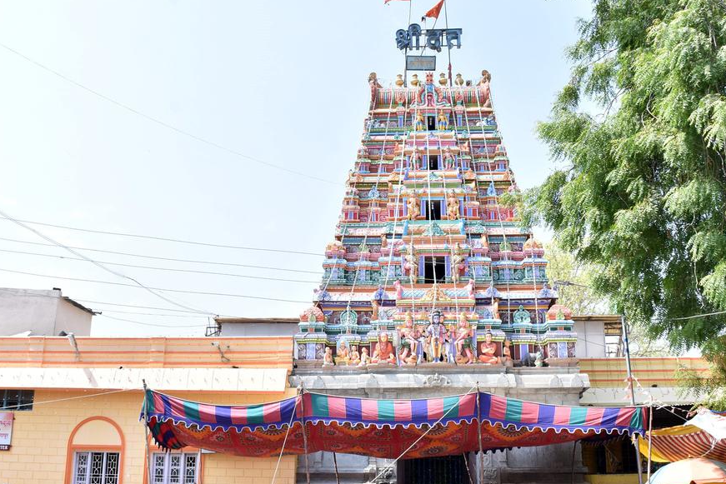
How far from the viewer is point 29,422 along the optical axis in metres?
18.1

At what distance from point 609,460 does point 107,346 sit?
44.3ft

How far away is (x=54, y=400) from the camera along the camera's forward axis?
18.1m

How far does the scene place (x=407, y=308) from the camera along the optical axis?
65.2 ft

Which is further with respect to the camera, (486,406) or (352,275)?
(352,275)

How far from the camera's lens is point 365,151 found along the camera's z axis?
23763 mm

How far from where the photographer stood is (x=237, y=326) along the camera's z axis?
25.1 metres

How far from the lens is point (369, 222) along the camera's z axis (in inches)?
875

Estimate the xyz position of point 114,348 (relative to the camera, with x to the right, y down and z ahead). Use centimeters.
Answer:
(-631, 272, 1876)

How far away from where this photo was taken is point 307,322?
775 inches

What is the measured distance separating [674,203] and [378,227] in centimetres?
1147

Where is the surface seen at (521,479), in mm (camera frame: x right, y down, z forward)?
(3757, 5634, 17261)

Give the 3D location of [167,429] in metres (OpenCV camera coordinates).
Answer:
(-3.59, 3.44, 13.46)

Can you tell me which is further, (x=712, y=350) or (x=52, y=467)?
(x=52, y=467)

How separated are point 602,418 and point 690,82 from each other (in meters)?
5.44

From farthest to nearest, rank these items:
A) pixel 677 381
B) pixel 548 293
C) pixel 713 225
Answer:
pixel 548 293, pixel 677 381, pixel 713 225

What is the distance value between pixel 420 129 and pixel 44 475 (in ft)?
48.2

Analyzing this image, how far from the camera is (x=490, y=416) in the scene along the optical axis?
11.8 m

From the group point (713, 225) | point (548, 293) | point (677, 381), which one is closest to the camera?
point (713, 225)

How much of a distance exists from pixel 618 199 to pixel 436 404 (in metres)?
4.98

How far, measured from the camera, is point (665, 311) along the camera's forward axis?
13031mm

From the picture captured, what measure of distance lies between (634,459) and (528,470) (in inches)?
145

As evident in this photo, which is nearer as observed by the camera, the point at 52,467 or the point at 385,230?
the point at 52,467
